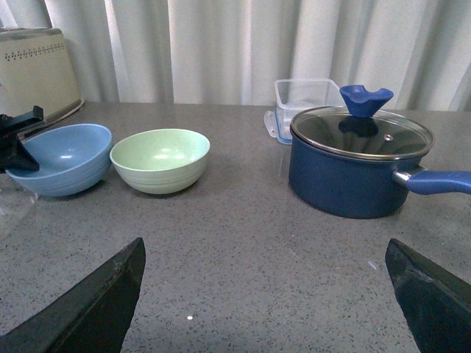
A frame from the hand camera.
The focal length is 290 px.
To be in line with the green bowl at pixel (163, 161), the fingertips should slide 0.124m to the left.
Along the tool axis, the green bowl at pixel (163, 161) sits beyond the tool tip by 0.339m.
